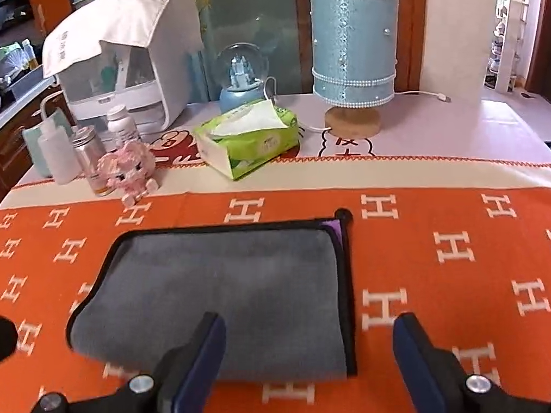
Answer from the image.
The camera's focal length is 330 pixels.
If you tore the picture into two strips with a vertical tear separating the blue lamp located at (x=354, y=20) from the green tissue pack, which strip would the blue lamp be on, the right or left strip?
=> right
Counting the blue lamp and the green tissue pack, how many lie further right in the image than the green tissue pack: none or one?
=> one
